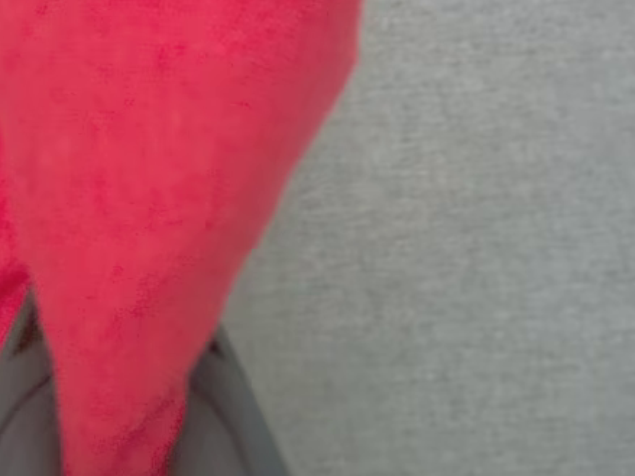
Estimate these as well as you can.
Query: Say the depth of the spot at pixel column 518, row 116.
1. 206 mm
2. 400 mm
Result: 1. 206 mm
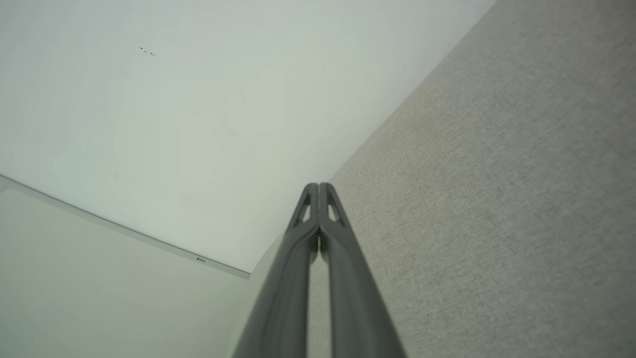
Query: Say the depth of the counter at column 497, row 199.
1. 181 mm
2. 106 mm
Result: 1. 181 mm
